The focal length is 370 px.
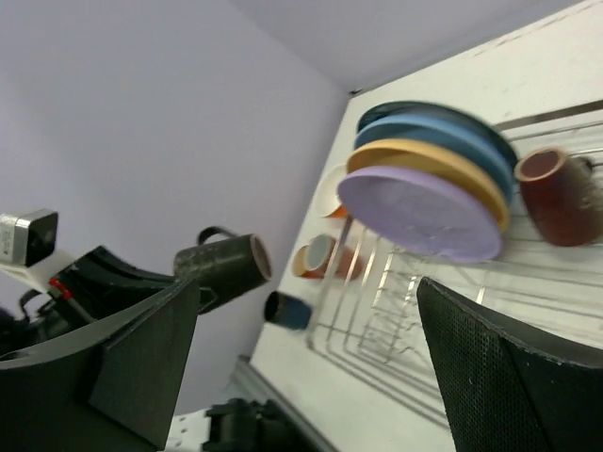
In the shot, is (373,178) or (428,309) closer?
(428,309)

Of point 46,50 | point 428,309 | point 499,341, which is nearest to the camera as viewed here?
point 499,341

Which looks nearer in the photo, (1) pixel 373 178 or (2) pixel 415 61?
(1) pixel 373 178

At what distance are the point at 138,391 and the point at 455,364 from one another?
9.0 cm

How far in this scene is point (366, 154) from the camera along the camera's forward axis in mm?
415

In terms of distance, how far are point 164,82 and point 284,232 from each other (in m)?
0.426

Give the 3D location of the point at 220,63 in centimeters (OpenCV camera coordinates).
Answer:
(-19.7, -37.7, 82.4)

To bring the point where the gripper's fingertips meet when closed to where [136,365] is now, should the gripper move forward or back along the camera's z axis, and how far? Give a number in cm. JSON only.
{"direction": "back", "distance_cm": 5.2}

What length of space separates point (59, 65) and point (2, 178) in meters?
0.230

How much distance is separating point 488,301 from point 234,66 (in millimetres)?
721

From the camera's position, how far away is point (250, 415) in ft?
1.875

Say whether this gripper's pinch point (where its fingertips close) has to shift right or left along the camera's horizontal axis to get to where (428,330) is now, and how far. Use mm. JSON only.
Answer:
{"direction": "right", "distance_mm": 45}

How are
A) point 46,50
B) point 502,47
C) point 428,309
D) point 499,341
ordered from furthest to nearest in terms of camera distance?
1. point 46,50
2. point 502,47
3. point 428,309
4. point 499,341

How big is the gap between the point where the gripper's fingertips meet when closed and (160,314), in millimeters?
58

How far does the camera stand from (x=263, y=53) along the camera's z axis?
34.33 inches

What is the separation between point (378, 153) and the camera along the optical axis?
0.397 metres

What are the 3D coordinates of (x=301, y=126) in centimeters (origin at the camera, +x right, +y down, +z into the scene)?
(-2.0, -26.5, 93.4)

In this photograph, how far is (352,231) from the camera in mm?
720

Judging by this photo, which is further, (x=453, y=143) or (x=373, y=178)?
(x=373, y=178)

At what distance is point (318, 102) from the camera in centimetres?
95.5

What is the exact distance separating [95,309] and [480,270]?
1.392 feet

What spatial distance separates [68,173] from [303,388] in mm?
594

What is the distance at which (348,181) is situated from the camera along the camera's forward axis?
431 mm

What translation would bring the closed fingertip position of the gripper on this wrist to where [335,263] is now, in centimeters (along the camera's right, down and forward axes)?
(4.4, 3.2, 44.0)

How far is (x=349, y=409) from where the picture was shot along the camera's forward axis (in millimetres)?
553

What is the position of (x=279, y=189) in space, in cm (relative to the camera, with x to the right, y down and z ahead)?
(-7.3, -10.4, 91.6)

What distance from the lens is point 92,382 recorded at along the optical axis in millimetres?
79
